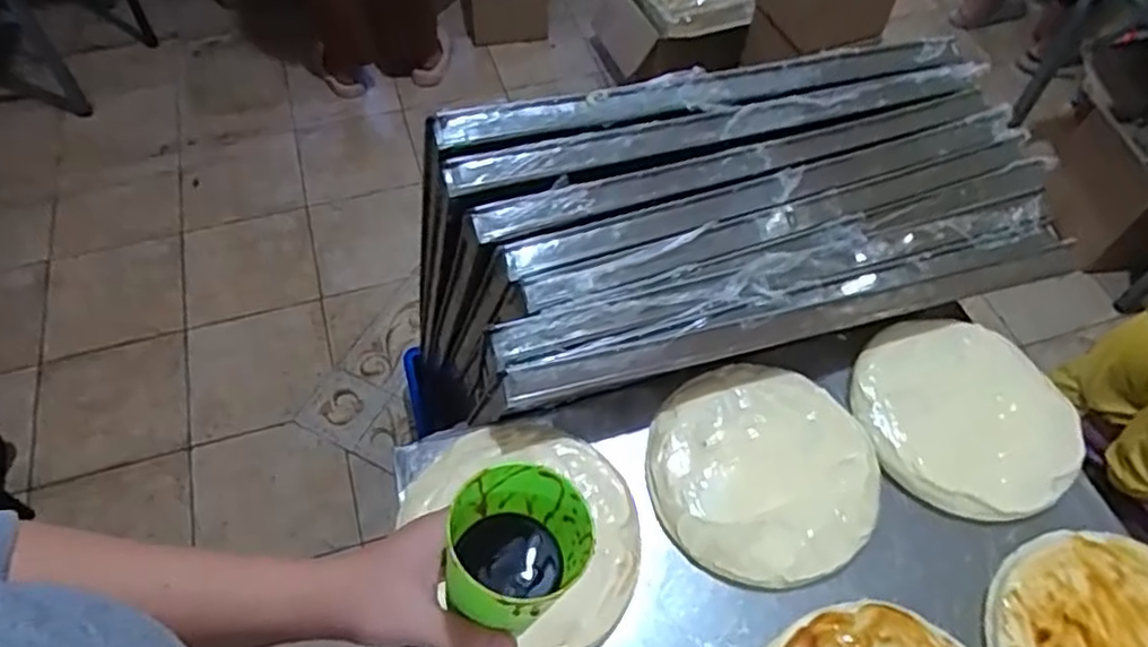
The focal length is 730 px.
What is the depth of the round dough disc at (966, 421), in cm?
68.1
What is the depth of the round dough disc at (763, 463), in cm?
64.9
